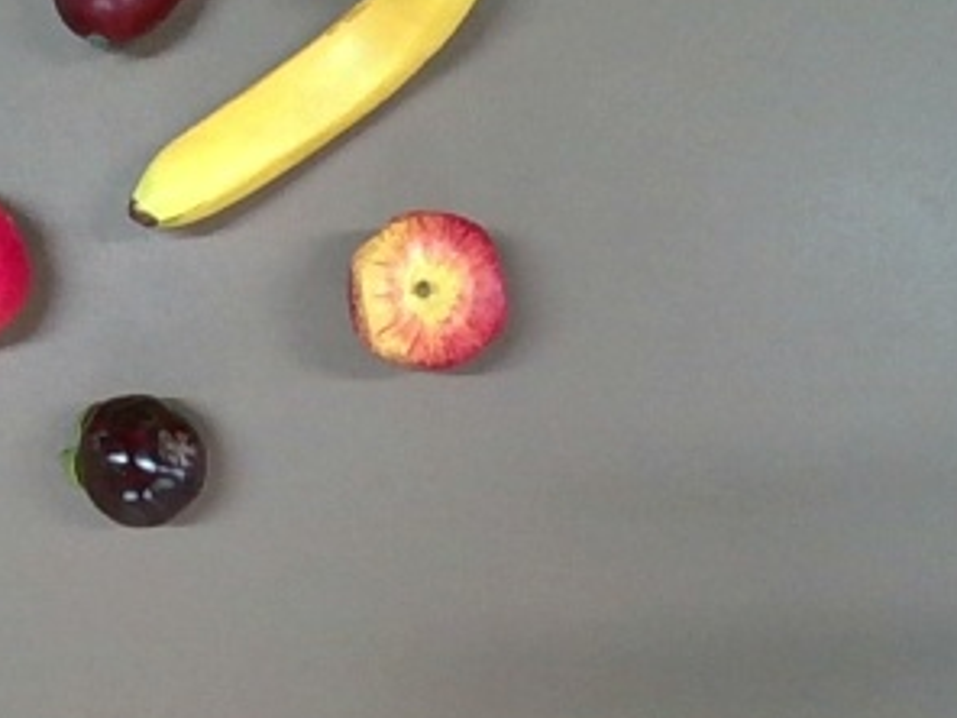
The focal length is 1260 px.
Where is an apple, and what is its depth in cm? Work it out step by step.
Position in the image: (425, 273)
Edge pixels: (428, 211), (428, 367)
Size in the image = 367 - 211 = 156 px
Real size ≈ 6.6 cm
Depth = focal length · real size / size in the image = 1260 · 6.6 / 156 = 53.3 cm
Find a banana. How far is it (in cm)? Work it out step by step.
Position in the image: (383, 40)
Edge pixels: (299, 52), (360, 119)
Size in the image = √((360 - 299)² + (119 - 52)²) = 91 px
Real size ≈ 4.0 cm
Depth = focal length · real size / size in the image = 1260 · 4.0 / 91 = 55.4 cm
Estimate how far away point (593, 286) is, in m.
0.594
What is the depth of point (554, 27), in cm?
58.0
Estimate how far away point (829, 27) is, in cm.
57.4
